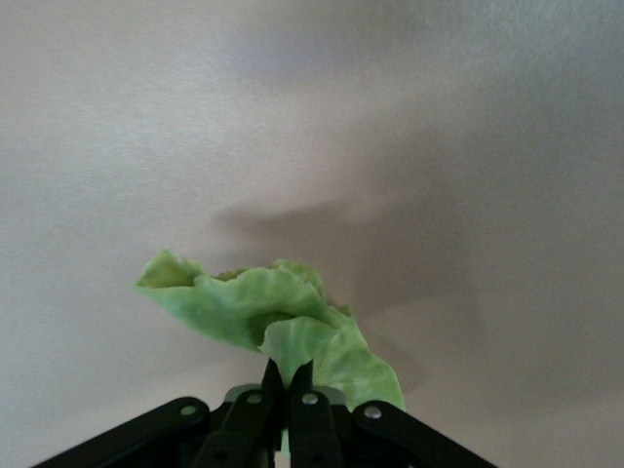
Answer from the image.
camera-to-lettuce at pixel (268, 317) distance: 0.136 m.
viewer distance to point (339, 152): 0.164 m.
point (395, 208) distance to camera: 0.173 m.
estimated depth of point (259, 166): 0.167 m.
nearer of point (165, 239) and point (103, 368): Point (165, 239).
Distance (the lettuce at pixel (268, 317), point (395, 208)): 0.078 m.
